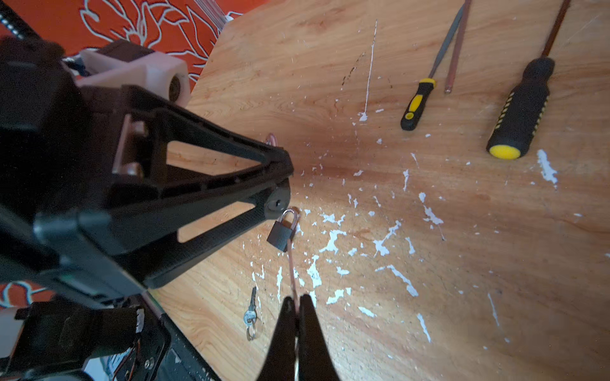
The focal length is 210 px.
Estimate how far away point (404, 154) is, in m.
0.24
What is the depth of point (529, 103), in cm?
17.3
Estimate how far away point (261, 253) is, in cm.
29.6
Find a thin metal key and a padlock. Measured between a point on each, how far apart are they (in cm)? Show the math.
Thin metal key: at (251, 314), depth ≈ 26.6 cm
Padlock: at (282, 233), depth ≈ 27.4 cm
Difference across the image ≈ 10.0 cm
Depth difference = 27.4 − 26.6 = 0.8 cm
Distance = √(difference across the image² + depth difference²) = √(10.0² + 0.8²) = 10.0 cm
